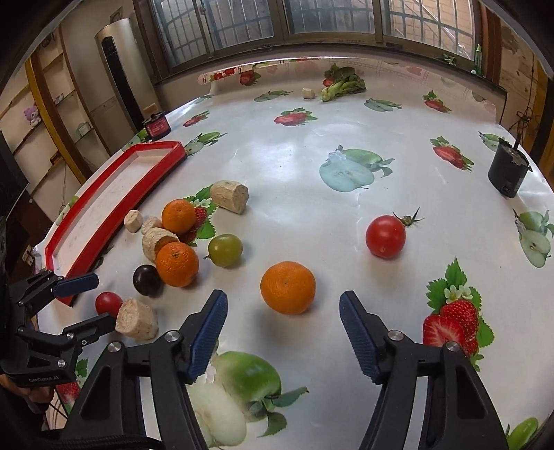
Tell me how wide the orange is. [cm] Roughly 3.5 centimetres.
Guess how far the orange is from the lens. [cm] Roughly 12.4 centimetres.
